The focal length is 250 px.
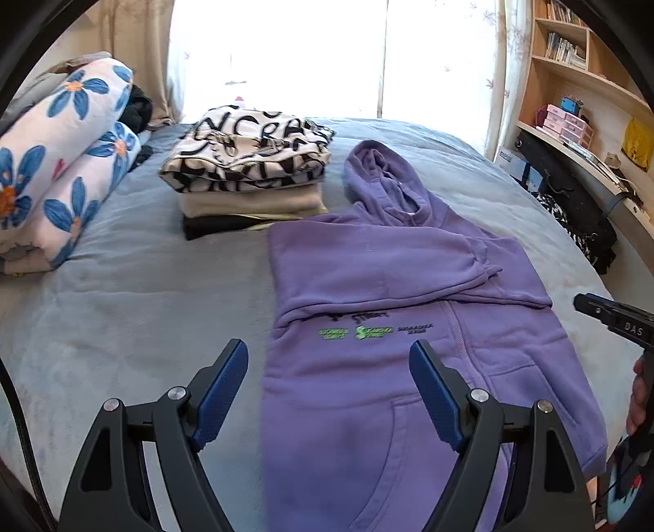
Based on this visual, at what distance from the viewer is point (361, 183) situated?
0.505m

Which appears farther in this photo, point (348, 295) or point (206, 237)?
point (206, 237)

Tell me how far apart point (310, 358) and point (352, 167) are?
0.458 meters

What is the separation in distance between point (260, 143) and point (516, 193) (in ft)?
2.801

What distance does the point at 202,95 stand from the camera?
93.9 cm

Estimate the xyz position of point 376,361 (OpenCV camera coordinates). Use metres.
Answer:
(0.055, 0.092, 0.263)

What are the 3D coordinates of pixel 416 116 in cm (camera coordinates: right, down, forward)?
(48.5, -86.4, 108.9)

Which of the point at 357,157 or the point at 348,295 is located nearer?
the point at 348,295

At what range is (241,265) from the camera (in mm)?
370

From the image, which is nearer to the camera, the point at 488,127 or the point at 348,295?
the point at 348,295

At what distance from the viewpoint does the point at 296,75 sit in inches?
37.52

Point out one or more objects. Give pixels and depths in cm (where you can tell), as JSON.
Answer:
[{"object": "desk", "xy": [591, 158]}, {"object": "purple zip hoodie", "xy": [409, 295], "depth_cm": 32.4}, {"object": "grey bed cover", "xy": [123, 303], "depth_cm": 29.2}]

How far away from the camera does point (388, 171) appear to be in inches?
23.35

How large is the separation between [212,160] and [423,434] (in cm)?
46.1

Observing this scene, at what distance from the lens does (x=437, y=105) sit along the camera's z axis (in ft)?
3.371

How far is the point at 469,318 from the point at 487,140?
1325 mm

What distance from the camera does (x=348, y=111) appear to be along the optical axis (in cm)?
109.0

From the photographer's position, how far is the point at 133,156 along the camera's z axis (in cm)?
60.2
